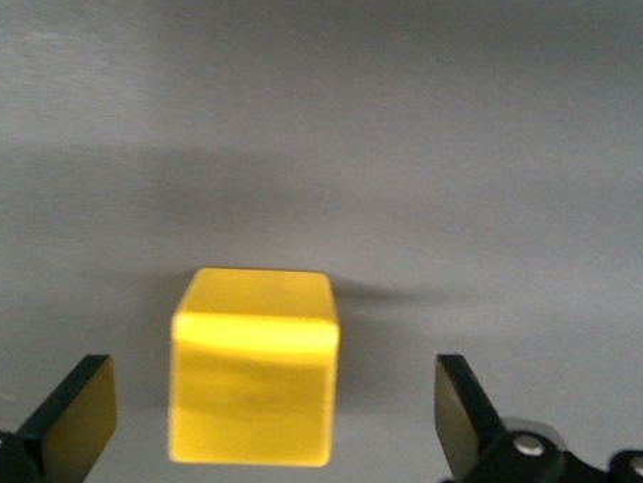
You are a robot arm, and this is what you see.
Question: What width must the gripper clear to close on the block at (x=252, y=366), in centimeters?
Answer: 5.0 cm

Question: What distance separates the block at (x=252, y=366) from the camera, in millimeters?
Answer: 163 mm

